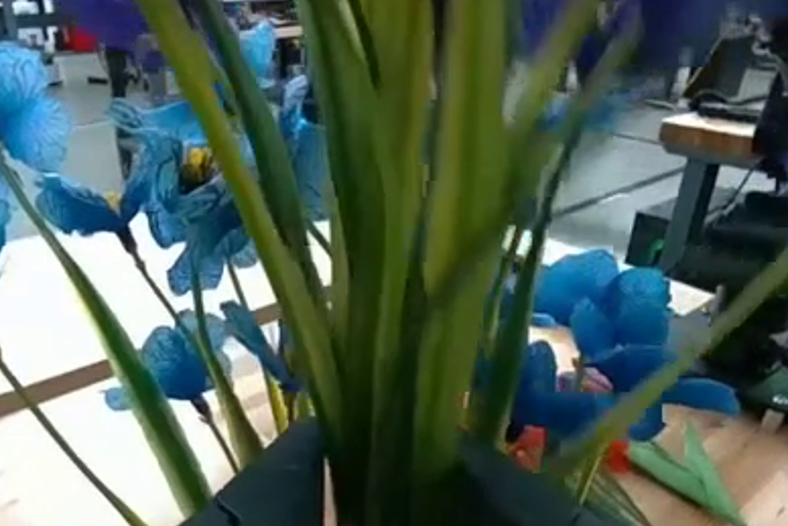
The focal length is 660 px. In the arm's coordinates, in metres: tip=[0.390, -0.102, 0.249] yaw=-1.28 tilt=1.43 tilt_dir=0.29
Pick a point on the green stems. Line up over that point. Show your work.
Green stems: at (395, 317)
Going straight down, the gripper lands at: (385, 455)
Error right in the picture ≈ -0.001 m
Error up in the picture ≈ -0.004 m
Picture right, in the arm's axes = (cos(yaw), sin(yaw)) = (cos(-1.28), sin(-1.28)) = (0.287, -0.958)
Picture up, in the arm's axes = (-sin(yaw), cos(yaw)) = (0.958, 0.287)
Move = error right · picture right + error up · picture up = -0.001 · (0.287, -0.958) + (-0.004) · (0.958, 0.287) = (-0.004, 0.000) m
New position = tip + move = (0.390, -0.102) + (-0.004, 0.000) = (0.386, -0.102) m
Distance to move = √((-0.004)² + 0.000²) = 0.004 m
Lined up already (within 0.02 m)? 0.004 < 0.02, so yes
